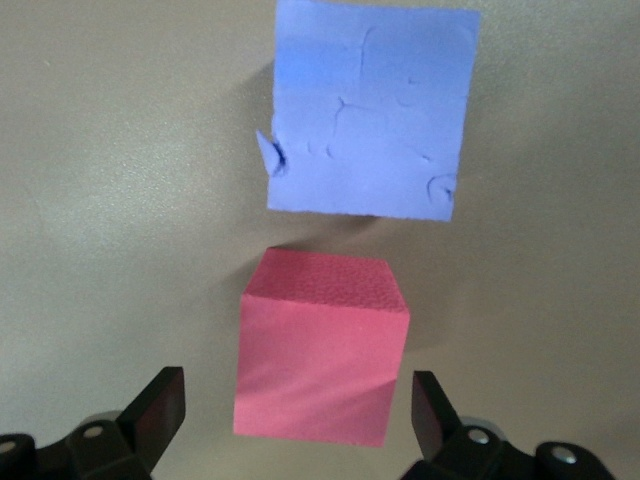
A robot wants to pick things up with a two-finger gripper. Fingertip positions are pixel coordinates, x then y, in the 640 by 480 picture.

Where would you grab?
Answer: [[225, 325], [409, 344]]

